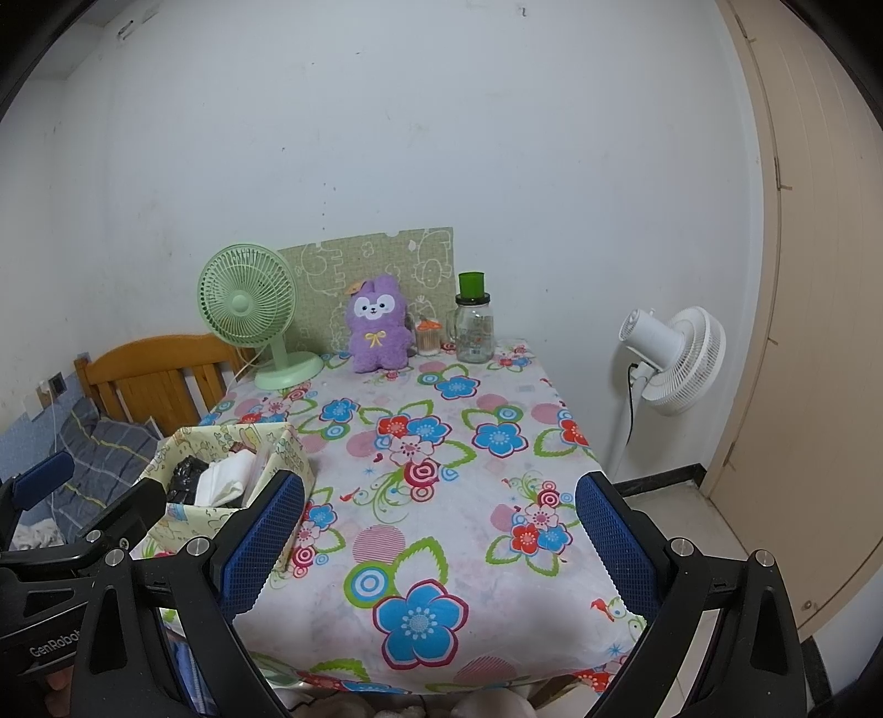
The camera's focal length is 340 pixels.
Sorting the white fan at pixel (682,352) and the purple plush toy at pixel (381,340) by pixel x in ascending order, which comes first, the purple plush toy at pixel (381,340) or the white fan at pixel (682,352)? The purple plush toy
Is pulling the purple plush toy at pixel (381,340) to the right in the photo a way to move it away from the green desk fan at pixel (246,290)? Yes
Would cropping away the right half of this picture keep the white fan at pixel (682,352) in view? No
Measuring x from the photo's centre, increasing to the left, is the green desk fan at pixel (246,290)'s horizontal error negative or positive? Positive
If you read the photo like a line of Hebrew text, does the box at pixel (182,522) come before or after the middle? After
